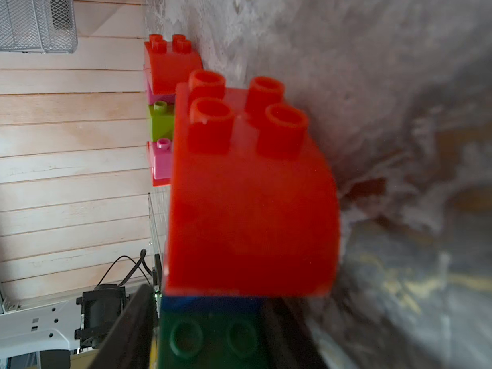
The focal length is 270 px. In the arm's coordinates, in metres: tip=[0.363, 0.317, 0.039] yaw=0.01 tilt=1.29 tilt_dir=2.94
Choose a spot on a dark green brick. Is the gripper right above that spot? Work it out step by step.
Dark green brick: at (213, 342)
Going straight down, the gripper lands at: (272, 284)
Gap right in the image ≈ 0.022 m (as if seen from straight overhead; perspective puts the point's pixel left of the landing spot)
Gap up in the image ≈ 0.008 m (as if seen from straight overhead; perspective puts the point's pixel below the landing spot)
Image right, in the arm's axes = (cos(yaw), sin(yaw)) = (cos(0.01), sin(0.01)) = (1.000, 0.010)
Image up, in the arm's axes = (-sin(yaw), cos(yaw)) = (-0.010, 1.000)
Move = gap right × image right + gap up × image up = 0.022 × (1.000, 0.010) + 0.008 × (-0.010, 1.000) = (0.022, 0.008) m
New position = tip + move = (0.363, 0.317) + (0.022, 0.008) = (0.385, 0.325) m
Length of the move = √(0.022² + 0.008²) = 0.023 m
Lined up (within 0.02 m)? 0.023 ≥ 0.02, so no
